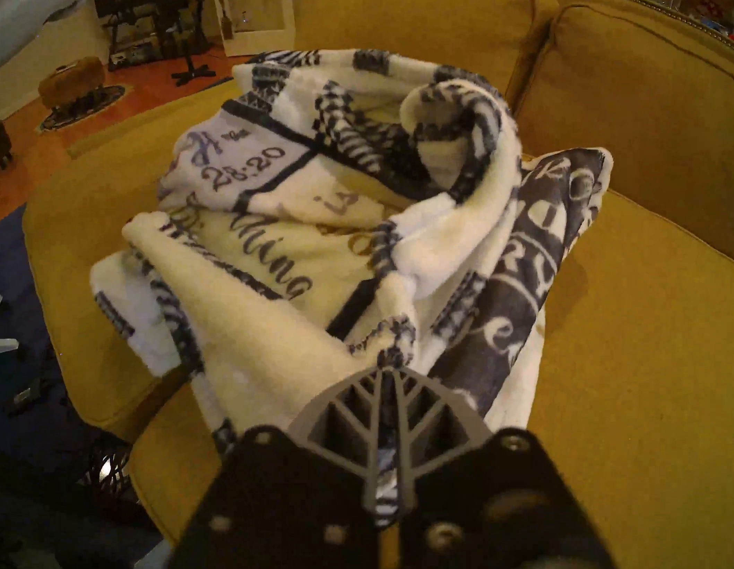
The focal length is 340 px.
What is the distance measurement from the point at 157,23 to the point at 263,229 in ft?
14.698

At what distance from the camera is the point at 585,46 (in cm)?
45.9

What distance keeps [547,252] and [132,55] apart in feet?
16.495

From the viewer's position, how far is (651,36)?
0.401 metres

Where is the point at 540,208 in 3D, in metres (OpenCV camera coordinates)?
(0.136, -0.060, 0.251)

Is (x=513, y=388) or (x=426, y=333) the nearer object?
(x=426, y=333)

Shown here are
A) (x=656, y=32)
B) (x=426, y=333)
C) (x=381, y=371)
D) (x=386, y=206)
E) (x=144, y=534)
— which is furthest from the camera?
(x=144, y=534)

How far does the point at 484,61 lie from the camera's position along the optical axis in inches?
22.27

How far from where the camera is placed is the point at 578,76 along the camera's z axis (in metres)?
0.481

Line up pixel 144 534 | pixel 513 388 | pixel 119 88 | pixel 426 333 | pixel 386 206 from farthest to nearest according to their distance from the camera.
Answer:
pixel 119 88 → pixel 144 534 → pixel 386 206 → pixel 513 388 → pixel 426 333

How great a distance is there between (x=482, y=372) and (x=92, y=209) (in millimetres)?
549

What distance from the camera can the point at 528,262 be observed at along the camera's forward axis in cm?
22.8

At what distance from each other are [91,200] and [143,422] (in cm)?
34.4

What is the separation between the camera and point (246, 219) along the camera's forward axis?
28.1 cm

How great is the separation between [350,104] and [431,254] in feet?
0.687

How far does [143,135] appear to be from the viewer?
600 millimetres

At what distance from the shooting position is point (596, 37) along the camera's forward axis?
1.454 feet

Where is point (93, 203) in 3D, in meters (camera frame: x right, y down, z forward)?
(-0.403, -0.118, 0.452)

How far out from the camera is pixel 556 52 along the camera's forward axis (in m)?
0.506

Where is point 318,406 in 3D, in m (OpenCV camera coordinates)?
(-0.013, 0.033, 0.091)

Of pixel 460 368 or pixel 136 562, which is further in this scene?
pixel 136 562

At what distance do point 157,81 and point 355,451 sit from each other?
398.5 cm
